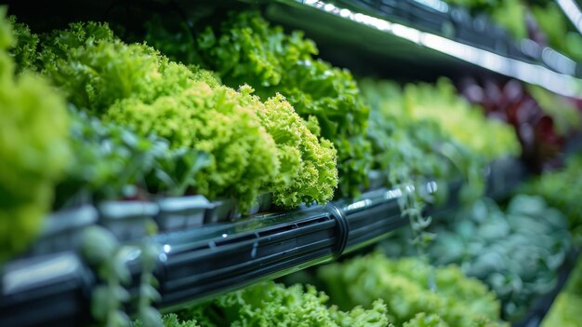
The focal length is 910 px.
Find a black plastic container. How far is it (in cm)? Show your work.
Pixel: (64, 230)
Edges: (32, 253), (94, 208)
Size in the image = √((94 − 32)² + (253 − 208)²) = 77 px
Physical size ≈ 7.0 cm
Distance from the camera = focal length × physical size ÷ size in the image = 910 × 7.0 ÷ 77 = 82.7 cm
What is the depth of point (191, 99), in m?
1.067
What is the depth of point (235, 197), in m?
1.083
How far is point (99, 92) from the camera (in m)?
1.054
